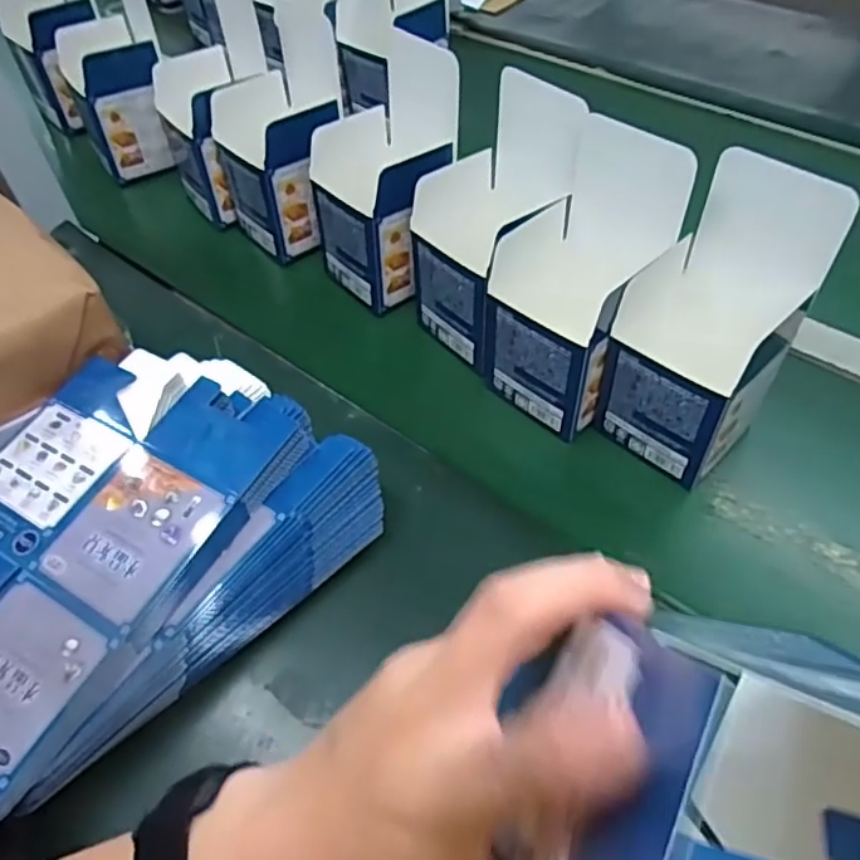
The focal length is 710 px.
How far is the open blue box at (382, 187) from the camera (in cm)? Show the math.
Opposite edges: (420, 38), (344, 288)
Real size ≈ 20.7 cm
Size in pixels = √((420 − 344)² + (288 − 38)²) = 261 px
Depth = focal length × real size / size in pixels = 710 × 20.7 / 261 = 56.3 cm
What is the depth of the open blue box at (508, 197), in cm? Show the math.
Opposite edges: (547, 82), (422, 327)
Real size ≈ 20.0 cm
Size in pixels = √((547 − 422)² + (327 − 82)²) = 275 px
Depth = focal length × real size / size in pixels = 710 × 20.0 / 275 = 51.6 cm
